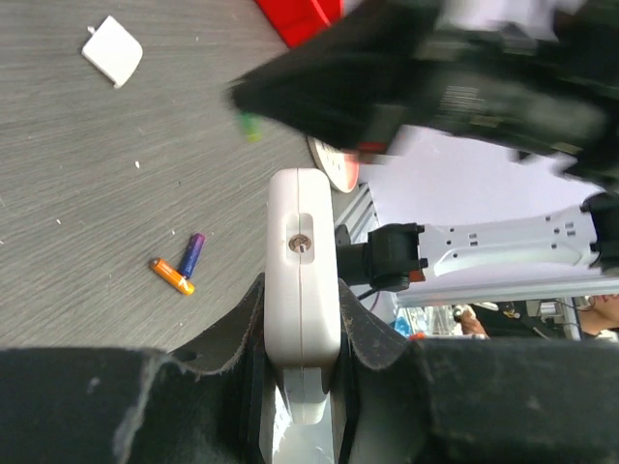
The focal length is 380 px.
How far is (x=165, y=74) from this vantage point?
341 millimetres

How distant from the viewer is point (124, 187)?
0.285 meters

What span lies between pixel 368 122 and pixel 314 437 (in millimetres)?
417

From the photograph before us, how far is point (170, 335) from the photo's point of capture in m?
0.304

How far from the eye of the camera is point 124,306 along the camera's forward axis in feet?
0.888

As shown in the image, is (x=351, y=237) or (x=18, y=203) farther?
(x=351, y=237)

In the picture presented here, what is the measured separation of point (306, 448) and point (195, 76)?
0.439 meters

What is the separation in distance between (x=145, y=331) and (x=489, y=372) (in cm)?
29.3

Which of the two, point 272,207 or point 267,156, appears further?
point 267,156

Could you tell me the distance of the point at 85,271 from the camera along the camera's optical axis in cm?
24.9

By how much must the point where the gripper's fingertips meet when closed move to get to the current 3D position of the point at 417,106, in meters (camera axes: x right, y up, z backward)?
(0.062, 0.088, -0.057)

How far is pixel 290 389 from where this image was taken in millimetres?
98

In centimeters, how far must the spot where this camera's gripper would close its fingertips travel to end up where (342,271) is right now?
40.9

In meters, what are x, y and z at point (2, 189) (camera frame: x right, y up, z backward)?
(-0.175, 0.025, -0.213)

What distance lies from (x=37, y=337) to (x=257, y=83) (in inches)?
7.69

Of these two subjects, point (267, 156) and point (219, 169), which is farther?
point (267, 156)

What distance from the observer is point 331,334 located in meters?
0.080

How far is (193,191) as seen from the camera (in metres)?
0.352

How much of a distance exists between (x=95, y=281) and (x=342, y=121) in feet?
0.636

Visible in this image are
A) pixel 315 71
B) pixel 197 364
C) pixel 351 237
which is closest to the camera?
pixel 197 364

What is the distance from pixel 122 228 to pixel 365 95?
0.198 metres

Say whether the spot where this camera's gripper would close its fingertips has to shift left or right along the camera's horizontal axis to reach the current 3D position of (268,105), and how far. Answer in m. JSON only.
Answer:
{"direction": "left", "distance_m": 0.022}

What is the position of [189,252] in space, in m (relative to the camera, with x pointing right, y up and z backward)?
(-0.105, -0.016, -0.329)

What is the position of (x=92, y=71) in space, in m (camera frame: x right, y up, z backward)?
(-0.160, 0.120, -0.276)

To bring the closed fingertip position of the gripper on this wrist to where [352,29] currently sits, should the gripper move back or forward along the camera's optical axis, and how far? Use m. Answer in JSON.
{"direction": "forward", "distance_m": 0.029}

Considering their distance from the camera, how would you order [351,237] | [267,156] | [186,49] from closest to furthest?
[186,49], [267,156], [351,237]

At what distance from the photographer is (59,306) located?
0.759 ft
